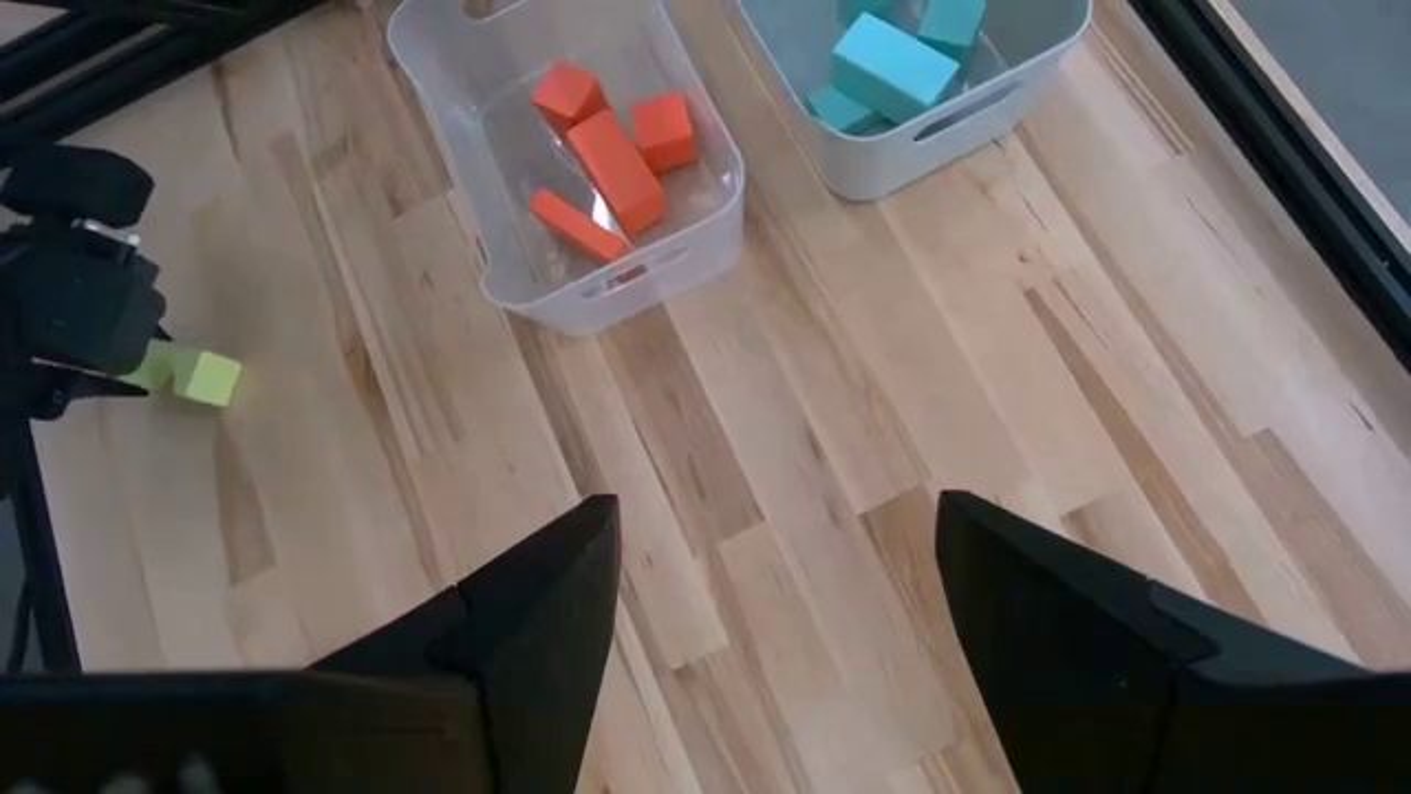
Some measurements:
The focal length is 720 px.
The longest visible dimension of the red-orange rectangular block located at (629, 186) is 3 in.
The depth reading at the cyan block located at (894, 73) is 15 in.
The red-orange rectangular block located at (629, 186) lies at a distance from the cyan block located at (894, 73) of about 6 in.
